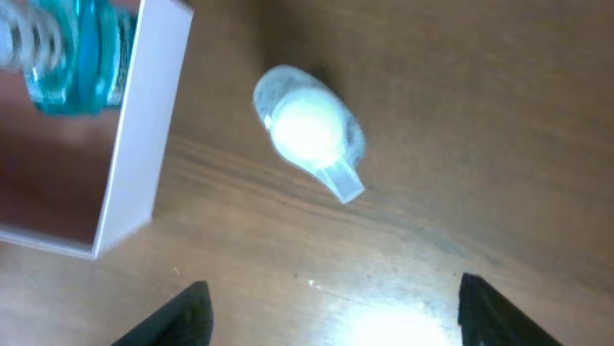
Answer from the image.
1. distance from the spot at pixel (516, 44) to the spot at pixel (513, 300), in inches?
Best guess: 9.6 in.
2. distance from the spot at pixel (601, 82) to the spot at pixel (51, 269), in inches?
Best guess: 21.3 in.
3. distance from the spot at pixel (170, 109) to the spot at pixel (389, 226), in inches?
Best guess: 8.8 in.
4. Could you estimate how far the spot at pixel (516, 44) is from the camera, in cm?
The depth is 32.8 cm.
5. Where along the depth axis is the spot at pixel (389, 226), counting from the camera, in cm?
Roughly 35.9 cm.
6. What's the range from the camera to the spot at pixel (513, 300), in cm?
Looks like 36.9 cm.
